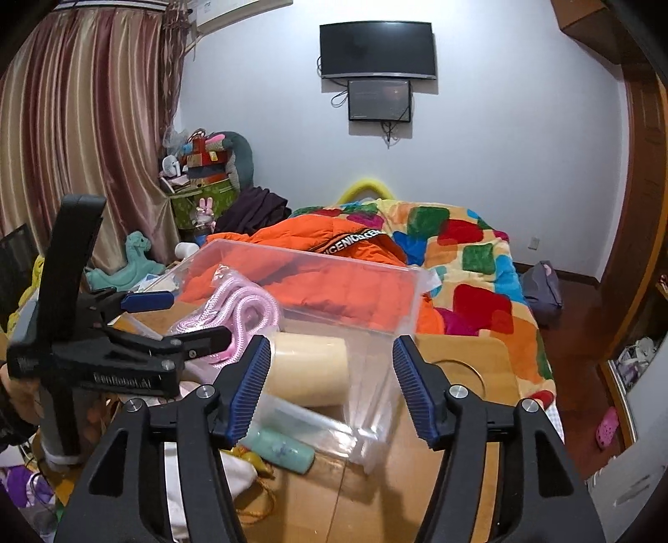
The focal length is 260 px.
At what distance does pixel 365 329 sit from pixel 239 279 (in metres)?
0.14

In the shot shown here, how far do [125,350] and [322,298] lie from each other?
0.21 metres

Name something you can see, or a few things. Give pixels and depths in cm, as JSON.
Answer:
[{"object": "wooden worktop", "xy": [390, 494], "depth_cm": 12.9}]

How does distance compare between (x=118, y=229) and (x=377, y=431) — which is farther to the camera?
(x=118, y=229)

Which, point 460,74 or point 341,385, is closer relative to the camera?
point 341,385

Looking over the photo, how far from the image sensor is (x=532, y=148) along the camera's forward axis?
45.13 inches

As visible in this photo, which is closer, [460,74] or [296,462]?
[296,462]

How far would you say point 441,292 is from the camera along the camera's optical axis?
0.58 m

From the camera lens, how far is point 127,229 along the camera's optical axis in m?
1.46

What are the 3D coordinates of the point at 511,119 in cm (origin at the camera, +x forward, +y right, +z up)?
(110.8, 117.3, 101.7)

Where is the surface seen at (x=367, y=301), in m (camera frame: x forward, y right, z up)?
(0.261, 0.039, -0.024)

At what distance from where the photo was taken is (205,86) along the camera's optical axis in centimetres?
150.1

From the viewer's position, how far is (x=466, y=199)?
1509 millimetres

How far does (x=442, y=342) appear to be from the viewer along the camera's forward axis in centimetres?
25.0

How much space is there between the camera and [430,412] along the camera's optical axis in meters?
0.07

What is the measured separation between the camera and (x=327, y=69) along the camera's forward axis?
4.118 feet

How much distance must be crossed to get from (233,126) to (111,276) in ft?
4.69

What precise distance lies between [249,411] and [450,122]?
1767 millimetres
